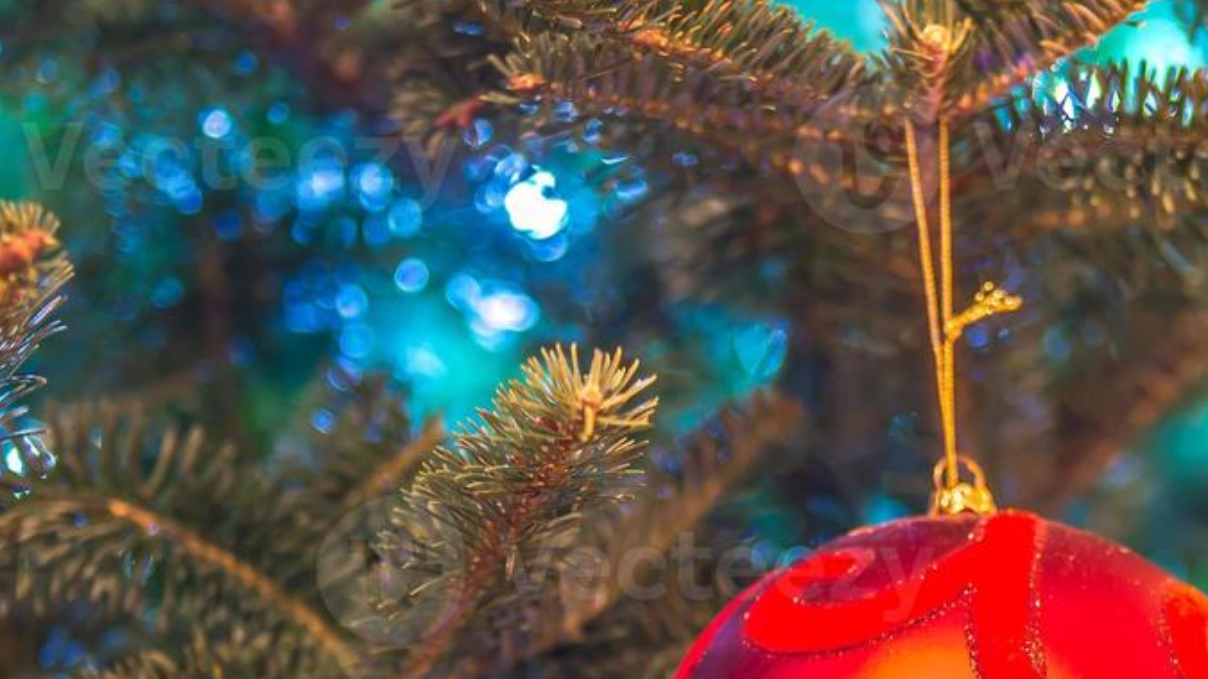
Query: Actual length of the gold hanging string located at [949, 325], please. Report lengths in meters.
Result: About 0.071 meters.
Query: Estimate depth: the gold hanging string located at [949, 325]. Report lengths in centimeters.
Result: 57.9 centimeters.
